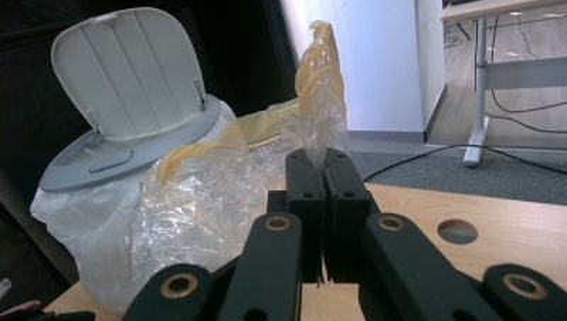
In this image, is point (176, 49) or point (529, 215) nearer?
point (176, 49)

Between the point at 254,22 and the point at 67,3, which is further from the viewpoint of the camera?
the point at 254,22

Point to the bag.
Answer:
(214, 199)

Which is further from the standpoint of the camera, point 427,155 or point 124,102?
point 427,155

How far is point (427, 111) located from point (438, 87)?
35.1 cm

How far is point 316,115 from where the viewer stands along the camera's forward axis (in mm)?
108

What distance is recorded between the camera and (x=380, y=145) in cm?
185.9

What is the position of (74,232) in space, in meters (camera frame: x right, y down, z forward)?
(-0.185, 0.063, 0.276)

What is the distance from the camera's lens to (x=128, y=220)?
262mm

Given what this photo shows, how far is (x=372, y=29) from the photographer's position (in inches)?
61.99

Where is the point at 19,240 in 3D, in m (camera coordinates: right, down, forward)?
(-0.904, 0.274, 1.066)

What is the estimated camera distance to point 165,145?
0.936 feet

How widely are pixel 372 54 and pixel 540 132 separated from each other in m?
0.941

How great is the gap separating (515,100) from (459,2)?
3.075ft

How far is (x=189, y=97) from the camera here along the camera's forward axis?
15.97 inches

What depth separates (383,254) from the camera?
63 mm

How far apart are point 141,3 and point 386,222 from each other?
1.523 metres

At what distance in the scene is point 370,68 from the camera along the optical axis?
5.546 ft
